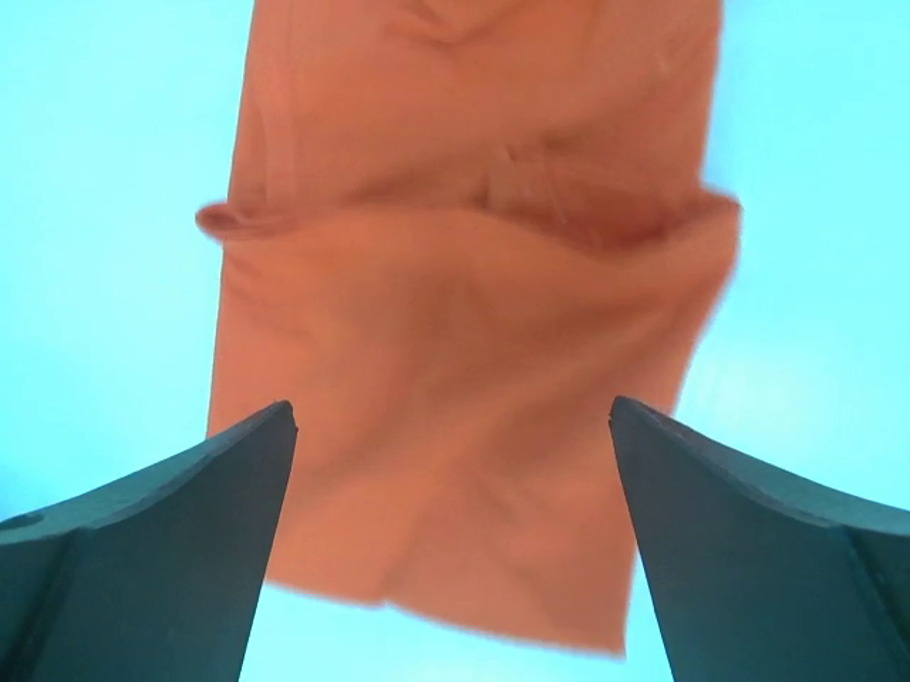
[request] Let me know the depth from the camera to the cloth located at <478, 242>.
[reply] 23.6 cm.
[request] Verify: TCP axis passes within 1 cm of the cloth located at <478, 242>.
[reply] No.
